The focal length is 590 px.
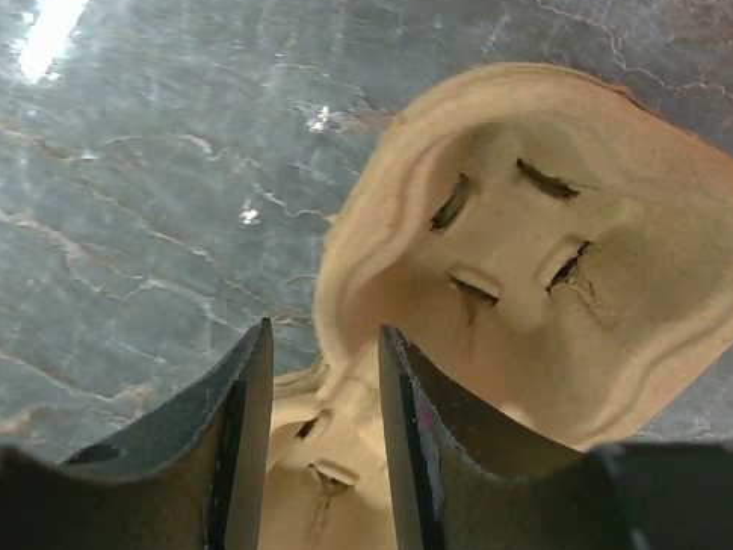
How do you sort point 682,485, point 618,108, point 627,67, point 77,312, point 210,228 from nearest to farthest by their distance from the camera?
point 682,485 → point 618,108 → point 627,67 → point 210,228 → point 77,312

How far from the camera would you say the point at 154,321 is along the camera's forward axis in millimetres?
242

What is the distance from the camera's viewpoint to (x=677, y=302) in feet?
0.533

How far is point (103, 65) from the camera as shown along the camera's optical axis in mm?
192

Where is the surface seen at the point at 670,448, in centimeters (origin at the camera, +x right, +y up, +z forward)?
(1.8, -1.0, 3.6)

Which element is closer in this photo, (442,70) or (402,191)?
(402,191)

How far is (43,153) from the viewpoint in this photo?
208mm

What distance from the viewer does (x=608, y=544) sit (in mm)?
36

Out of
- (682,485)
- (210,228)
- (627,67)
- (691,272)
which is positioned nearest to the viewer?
(682,485)

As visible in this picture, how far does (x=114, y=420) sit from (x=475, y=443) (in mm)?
239

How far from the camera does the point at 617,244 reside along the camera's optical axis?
18.4cm

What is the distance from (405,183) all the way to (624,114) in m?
0.051

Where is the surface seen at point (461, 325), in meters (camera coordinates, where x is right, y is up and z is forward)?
(0.031, -0.016, 0.195)

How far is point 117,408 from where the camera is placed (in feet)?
0.881

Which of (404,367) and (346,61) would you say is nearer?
(404,367)

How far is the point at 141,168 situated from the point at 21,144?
0.046 m

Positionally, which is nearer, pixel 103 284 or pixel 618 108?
pixel 618 108

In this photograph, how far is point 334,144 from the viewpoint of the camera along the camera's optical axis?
200 millimetres

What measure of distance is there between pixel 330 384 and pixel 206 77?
10.8 cm

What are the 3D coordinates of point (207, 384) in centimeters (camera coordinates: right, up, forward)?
(-2.8, -1.9, 10.3)

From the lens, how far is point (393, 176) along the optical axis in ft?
0.475

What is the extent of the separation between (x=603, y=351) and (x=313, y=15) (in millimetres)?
134

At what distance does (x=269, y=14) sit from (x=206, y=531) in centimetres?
15.8
